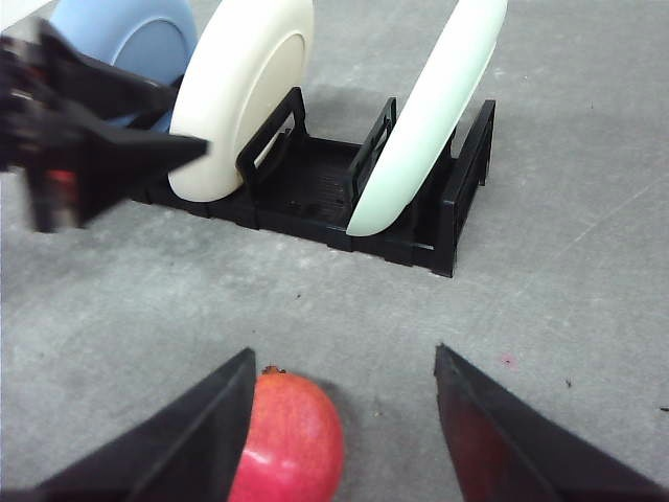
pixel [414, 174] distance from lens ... 0.267 meters.
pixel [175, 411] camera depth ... 0.091 meters.
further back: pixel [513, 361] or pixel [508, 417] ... Pixel [513, 361].
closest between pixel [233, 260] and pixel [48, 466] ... Pixel [48, 466].
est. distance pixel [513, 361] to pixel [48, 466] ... 0.310 meters.
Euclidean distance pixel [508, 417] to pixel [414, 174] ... 0.194 meters.
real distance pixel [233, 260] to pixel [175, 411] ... 0.315 meters.
